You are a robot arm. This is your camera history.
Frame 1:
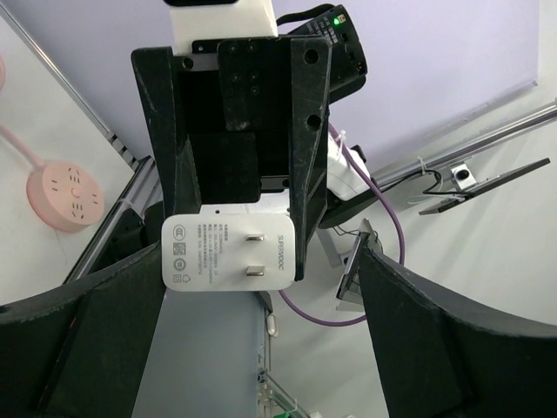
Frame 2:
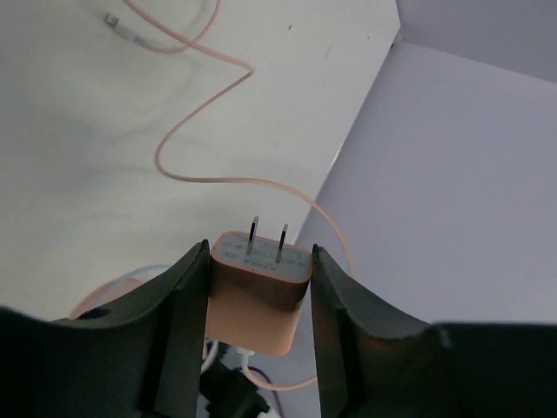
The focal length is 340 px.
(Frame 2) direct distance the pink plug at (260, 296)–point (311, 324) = 75.4 centimetres
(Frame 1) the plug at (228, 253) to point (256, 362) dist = 78.6 centimetres
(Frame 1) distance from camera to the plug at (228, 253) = 13.6 centimetres
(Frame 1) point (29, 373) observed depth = 6.6 centimetres
